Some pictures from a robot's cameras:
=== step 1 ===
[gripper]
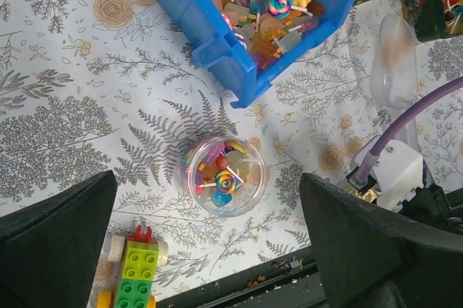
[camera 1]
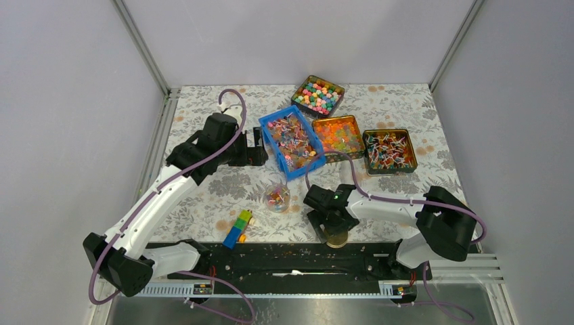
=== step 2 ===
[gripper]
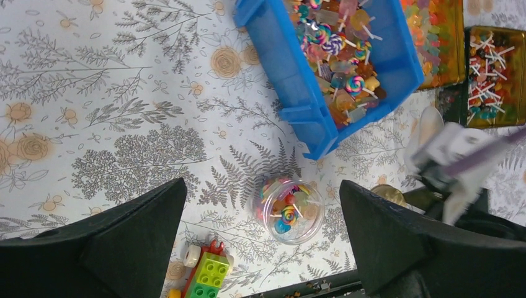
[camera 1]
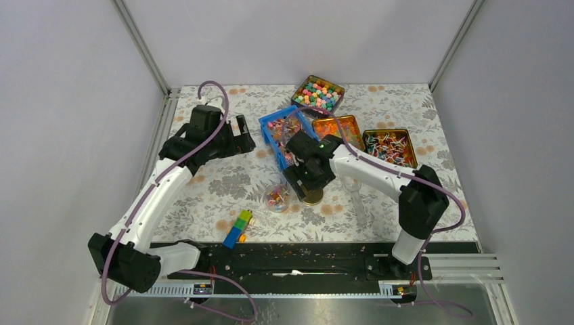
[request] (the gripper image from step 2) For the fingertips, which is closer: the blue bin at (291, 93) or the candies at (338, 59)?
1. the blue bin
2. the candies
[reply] 1
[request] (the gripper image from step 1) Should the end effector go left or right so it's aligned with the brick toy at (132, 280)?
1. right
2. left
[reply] 2
